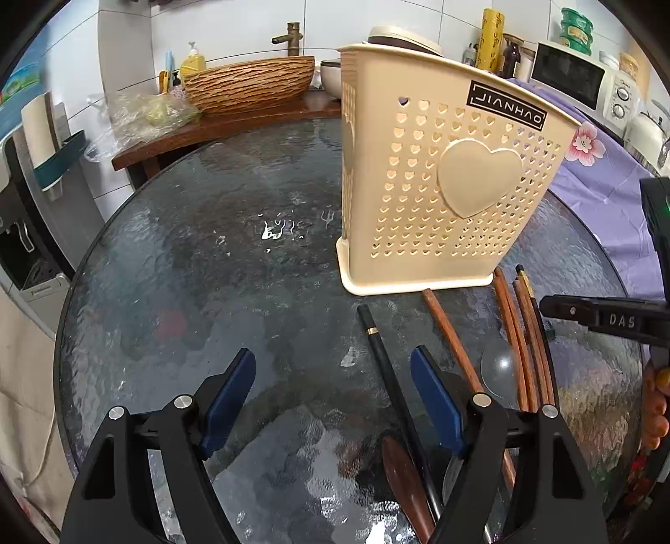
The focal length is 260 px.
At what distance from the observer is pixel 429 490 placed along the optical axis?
9.5cm

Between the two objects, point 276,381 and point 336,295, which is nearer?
point 276,381

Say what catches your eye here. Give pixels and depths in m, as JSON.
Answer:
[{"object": "metal spoon", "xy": [496, 368], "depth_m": 0.134}, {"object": "black chopstick", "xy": [387, 368], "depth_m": 0.147}, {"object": "wooden spoon", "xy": [404, 477], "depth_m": 0.097}, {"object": "brown chopsticks", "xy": [526, 352], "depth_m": 0.146}]

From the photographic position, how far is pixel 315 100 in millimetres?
595

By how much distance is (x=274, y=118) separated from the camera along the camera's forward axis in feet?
1.64

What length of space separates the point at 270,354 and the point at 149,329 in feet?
0.34

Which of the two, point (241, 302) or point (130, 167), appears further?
point (130, 167)

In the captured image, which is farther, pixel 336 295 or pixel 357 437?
pixel 336 295

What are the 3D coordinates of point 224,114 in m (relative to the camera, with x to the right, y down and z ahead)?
(-0.285, -0.432, 0.515)

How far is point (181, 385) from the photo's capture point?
5.29 inches

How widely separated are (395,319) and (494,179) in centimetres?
11.1

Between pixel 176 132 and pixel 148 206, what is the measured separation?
0.38 metres

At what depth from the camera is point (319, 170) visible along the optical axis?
0.31 meters

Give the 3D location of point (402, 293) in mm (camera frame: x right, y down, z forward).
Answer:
(50, 8, 186)

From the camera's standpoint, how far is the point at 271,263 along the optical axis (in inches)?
7.98

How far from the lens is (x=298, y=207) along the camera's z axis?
0.825 ft

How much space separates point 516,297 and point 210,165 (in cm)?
42.1

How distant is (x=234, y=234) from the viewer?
0.735ft
